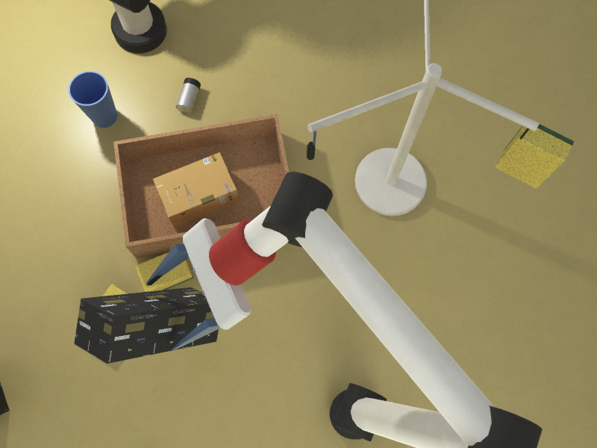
(1) Pick the nearer of the sponge @ x=534, y=155 and the box @ x=196, y=190.
Solution: the sponge
(2) Between the box @ x=196, y=190 and the battery @ x=188, y=95, what's the distance in centimetres? Round it. Write numbers in words.
Solution: twenty-one centimetres
(3) Can you tell how far the battery @ x=188, y=95 is from the camera in centimetres? Round it. Write numbers in words.
Solution: one hundred twenty-five centimetres
(4) Let me know the depth of pixel x=369, y=44. Use centimetres. Round it. Write numbers in words.
Solution: one hundred thirty-two centimetres
(5) I'd like the distance from the camera to pixel x=518, y=420. Use centimetres. Round it. Write numbers in words.
Solution: sixty-three centimetres
(6) Estimate the true distance between pixel x=192, y=100 and the cup @ x=89, y=93. Use centimetres. Round it. Write numbers in words.
Solution: nineteen centimetres
(7) What distance separates the cup @ x=89, y=93 from the camera in centimetres? Round it. Write numbers in words.
Solution: one hundred twenty-three centimetres
